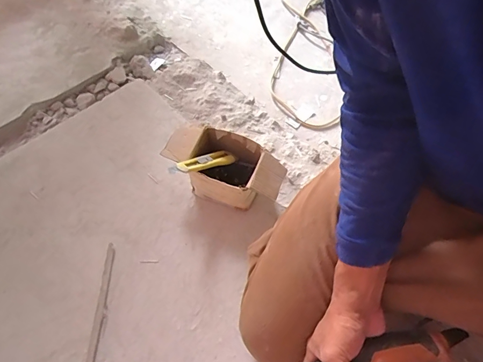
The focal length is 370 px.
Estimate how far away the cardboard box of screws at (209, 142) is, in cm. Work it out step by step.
Opposite edges: (161, 151), (279, 190)
True span ≈ 24.4 cm
Span in pixels = sqrt((279 - 161)^2 + (190 - 151)^2) = 124 px
Depth = focal length * true span / span in pixels = 370 * 24.4 / 124 = 72.8 cm
